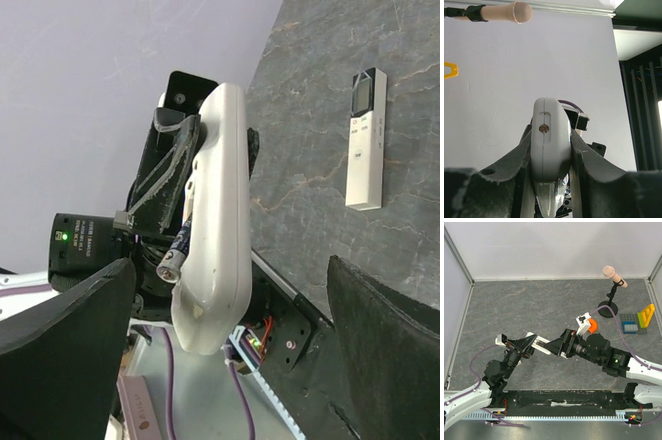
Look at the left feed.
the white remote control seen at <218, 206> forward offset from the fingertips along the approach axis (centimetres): 1.4
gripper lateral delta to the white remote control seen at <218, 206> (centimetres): 0.4 left
